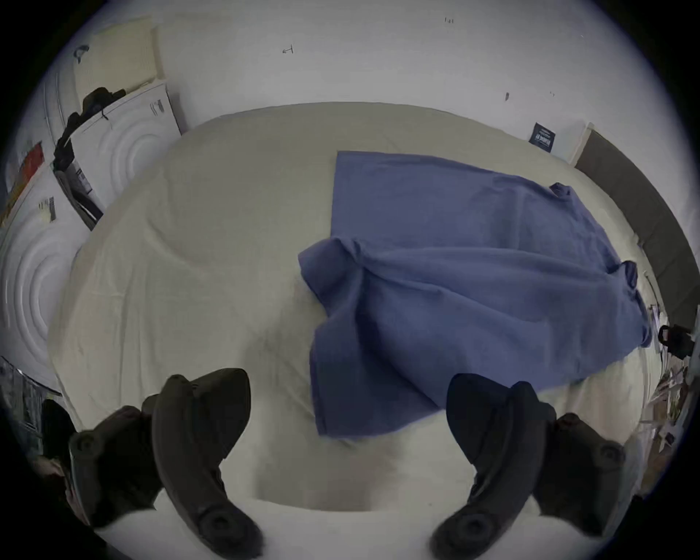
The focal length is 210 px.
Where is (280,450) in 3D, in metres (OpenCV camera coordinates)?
(-0.044, 0.108, 0.098)

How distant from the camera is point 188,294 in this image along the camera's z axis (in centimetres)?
15.4

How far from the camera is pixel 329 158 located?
0.274 m

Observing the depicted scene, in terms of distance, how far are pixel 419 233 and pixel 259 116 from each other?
0.721m

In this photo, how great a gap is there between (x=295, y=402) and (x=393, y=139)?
425 mm

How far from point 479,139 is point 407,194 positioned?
1.504ft

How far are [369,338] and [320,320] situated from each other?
0.137 ft

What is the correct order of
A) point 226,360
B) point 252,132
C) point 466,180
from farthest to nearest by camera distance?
point 252,132 → point 466,180 → point 226,360

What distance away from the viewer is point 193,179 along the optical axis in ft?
0.894

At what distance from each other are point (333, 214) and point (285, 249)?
0.063 m

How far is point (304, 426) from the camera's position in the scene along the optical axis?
0.352 ft

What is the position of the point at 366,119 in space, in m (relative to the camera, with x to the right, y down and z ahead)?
(0.041, -0.406, 0.417)

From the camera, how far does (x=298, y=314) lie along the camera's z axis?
147 mm

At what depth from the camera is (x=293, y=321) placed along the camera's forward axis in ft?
0.473

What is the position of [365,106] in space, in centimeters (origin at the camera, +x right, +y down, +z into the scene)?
(5.3, -60.8, 55.2)

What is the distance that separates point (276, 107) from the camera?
24.57 inches

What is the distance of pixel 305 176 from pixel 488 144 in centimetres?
51.2

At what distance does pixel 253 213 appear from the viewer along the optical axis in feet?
0.683

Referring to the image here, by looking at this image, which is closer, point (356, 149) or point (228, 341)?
point (228, 341)

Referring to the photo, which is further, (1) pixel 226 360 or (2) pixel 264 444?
(1) pixel 226 360

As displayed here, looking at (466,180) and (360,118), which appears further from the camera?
(360,118)

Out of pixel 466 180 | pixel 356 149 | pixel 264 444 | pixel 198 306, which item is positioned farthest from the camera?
pixel 356 149

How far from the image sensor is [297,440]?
102 mm
